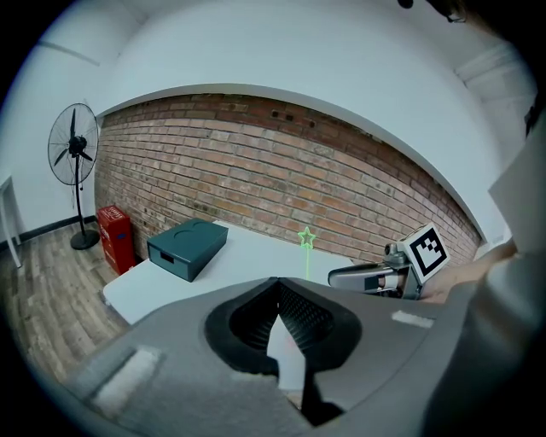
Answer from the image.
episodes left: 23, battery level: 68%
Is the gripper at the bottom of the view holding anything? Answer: No object can be clearly seen held in the gripper.
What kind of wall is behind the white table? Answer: It is a brick wall with white-painted wall above it.
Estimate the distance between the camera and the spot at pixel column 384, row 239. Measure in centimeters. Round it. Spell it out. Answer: Sixty-four centimetres.
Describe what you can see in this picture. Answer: A wide-angle view shows a white table in front of a brick wall, with a dark green box on it. To the left, a black standing fan and a red box stand on a wood-look floor. On the right, there is another device with a black-and-white square marker, and a gripper fills the bottom of the view.
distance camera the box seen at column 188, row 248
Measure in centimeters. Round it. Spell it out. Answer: Twenty-nine centimetres.
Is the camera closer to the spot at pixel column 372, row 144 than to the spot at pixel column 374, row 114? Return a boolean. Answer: False
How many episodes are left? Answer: There are 23 episodes left.
